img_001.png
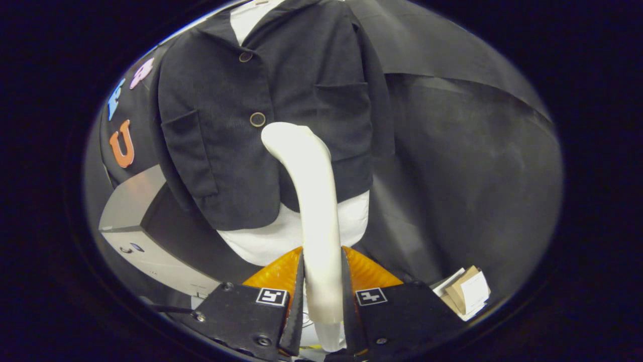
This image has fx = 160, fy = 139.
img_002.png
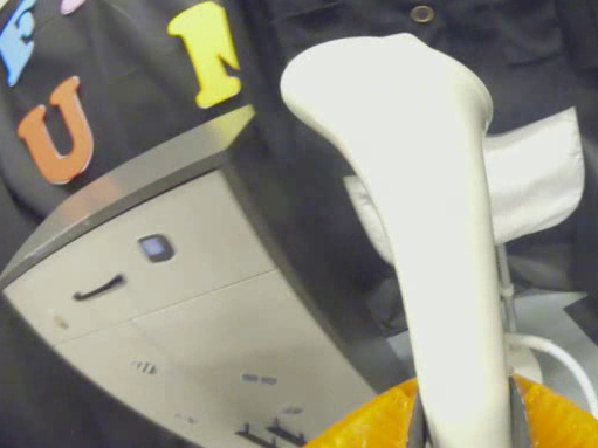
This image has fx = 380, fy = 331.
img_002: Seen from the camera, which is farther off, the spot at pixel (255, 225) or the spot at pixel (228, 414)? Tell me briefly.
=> The spot at pixel (228, 414).
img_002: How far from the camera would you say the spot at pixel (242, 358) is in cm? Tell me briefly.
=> I'd say 53.3 centimetres.
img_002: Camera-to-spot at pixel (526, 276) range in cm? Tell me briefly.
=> The camera is 118.3 centimetres from the spot at pixel (526, 276).
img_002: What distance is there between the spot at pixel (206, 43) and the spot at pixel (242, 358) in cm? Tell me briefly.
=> 79.2 centimetres or so.
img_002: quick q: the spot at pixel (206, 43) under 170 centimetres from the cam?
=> Yes
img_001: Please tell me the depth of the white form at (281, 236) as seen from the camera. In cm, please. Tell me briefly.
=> The camera is 29.0 centimetres from the white form at (281, 236).
